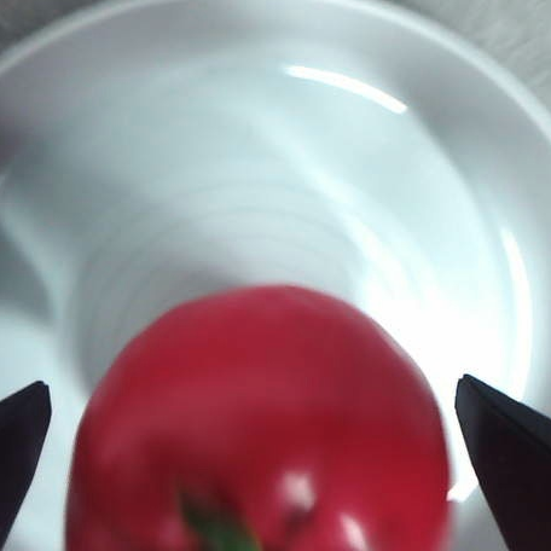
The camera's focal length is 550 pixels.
remaining end effector advance to the plate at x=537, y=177: 2.6 centimetres
shift to point the gripper at the plate: 6.7 centimetres right, 4.4 centimetres up
fingertip-to-tomato distance: 3.3 centimetres
